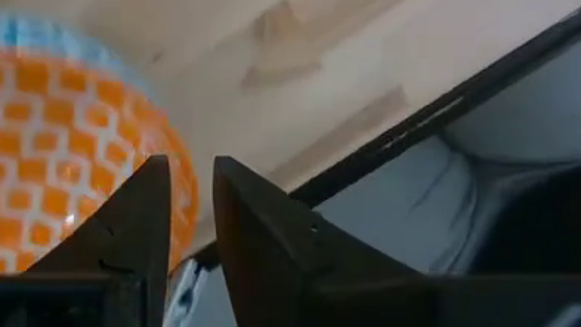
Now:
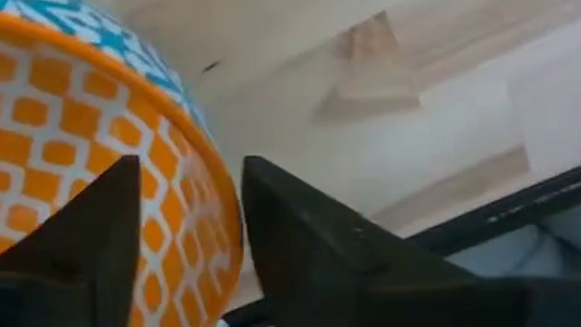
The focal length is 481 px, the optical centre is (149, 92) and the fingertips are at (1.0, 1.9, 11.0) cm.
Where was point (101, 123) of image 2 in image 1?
[79, 115]
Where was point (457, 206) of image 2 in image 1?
[362, 136]
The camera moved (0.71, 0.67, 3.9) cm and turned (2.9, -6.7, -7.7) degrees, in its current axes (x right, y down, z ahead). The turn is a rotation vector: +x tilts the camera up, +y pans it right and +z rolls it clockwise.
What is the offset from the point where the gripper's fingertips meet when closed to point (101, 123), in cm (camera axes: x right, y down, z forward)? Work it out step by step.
In image 1: (79, 115)
Lens distortion: small
With the camera's turn undone = (79, 115) rotated by (-2.9, 6.7, 7.7) degrees = (131, 133)
Parallax in x = 131 - 101 = 30 px
Pixels from centre = 131 - 149 = -18 px
Depth = (focal length * move right - pixels from centre * move ahead) / parallax = (481 * 0.71 - (-18) * 3.9) / 30 = (341.51 - (-70.2)) / 30 = 411.71 / 30 = 13.7 cm
Right of the camera = (x - centre x) * depth / focal length = (101 - 149) * 13.7 / 481 = -1.4 cm
Down from the camera = (y - centre y) * depth / focal length = (123 - 92) * 13.7 / 481 = 0.9 cm
Offset = (right, down, depth) - fingertips = (-1.4, 0.9, 13.7) - (1.0, 1.9, 11.0) = (-2.4, -1.0, 2.7) cm
Is that point where the fingertips would close? no
